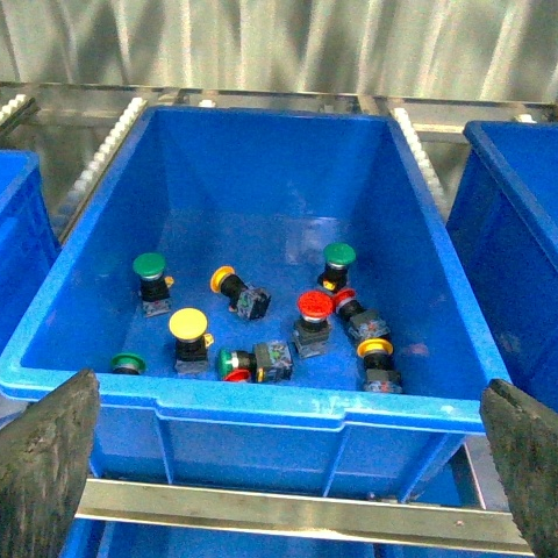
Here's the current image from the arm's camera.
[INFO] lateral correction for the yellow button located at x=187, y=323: Left
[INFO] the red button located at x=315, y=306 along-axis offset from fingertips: 358 mm
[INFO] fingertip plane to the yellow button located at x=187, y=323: 325 mm
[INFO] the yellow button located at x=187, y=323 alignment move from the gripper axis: Left: 66 mm and down: 209 mm
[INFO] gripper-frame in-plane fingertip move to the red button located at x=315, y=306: Right: 73 mm and down: 208 mm
